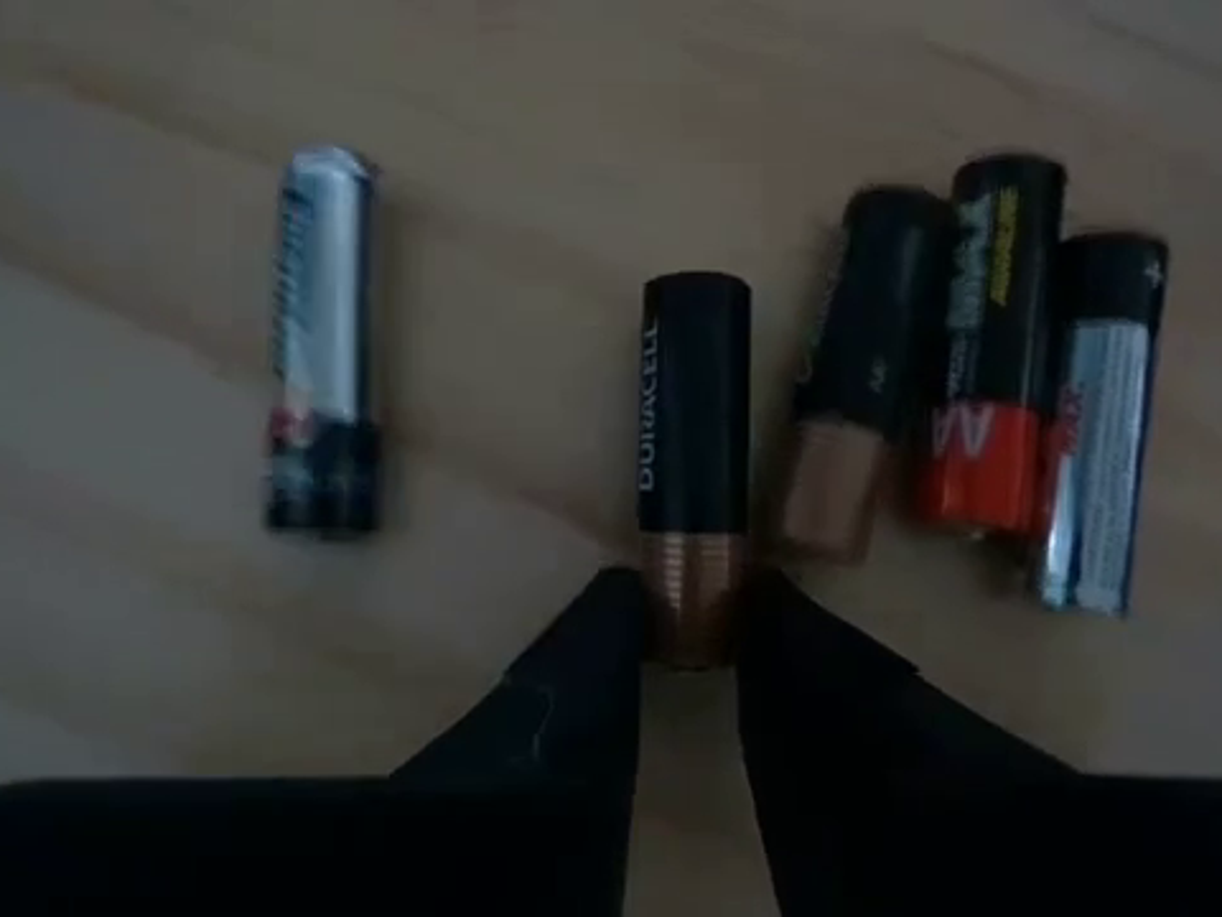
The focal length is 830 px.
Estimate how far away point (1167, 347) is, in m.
0.116
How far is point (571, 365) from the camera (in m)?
0.116
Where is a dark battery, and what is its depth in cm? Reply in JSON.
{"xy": [981, 472], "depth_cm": 10.2}
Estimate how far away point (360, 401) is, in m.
0.108
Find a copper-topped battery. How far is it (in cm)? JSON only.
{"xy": [884, 301], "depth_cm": 10.4}
